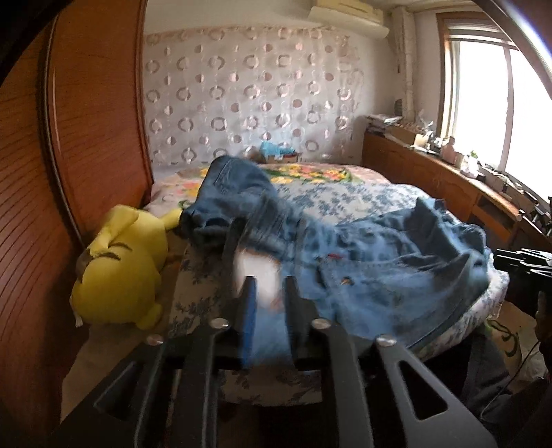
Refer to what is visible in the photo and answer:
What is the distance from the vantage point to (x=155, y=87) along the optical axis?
1.38 metres

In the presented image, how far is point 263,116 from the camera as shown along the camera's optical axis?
5.833ft

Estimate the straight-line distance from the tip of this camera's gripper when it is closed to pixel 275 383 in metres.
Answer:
0.10

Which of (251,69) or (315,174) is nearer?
(315,174)

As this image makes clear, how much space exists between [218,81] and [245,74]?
0.785 ft

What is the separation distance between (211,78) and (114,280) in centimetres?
185.2

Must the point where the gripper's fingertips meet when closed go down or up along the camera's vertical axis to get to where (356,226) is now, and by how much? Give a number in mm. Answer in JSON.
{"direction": "up", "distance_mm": 46}

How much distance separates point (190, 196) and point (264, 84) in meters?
1.41

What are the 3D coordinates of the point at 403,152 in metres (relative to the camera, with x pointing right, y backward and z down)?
(1.141, -1.509, -0.702)

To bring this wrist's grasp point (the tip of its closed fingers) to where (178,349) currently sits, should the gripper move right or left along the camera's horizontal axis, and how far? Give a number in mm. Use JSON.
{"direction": "left", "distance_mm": 34}

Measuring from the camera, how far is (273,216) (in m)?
0.25

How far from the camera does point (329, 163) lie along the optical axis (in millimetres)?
2101

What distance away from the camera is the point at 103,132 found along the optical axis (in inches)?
22.14

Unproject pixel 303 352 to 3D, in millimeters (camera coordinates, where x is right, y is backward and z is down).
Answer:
(11, -67, 42)

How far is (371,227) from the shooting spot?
1.109 feet

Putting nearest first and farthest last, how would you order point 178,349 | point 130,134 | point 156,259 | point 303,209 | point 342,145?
point 178,349 → point 303,209 → point 156,259 → point 130,134 → point 342,145

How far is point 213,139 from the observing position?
5.921 feet

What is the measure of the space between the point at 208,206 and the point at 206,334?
253 millimetres

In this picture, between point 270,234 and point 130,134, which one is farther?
point 130,134

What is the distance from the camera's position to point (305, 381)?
6.24 inches

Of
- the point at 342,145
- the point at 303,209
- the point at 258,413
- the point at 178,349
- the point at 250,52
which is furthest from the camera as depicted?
the point at 342,145

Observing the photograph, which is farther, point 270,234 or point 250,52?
point 250,52

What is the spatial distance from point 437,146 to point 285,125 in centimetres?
144.3

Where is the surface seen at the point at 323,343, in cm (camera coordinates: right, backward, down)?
(1.9, -6.9, 4.0)

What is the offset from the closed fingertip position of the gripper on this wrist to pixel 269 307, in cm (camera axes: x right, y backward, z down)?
(-0.1, -6.3, 3.5)

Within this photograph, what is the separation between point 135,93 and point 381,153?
6.768 feet

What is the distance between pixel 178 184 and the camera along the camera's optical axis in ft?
3.24
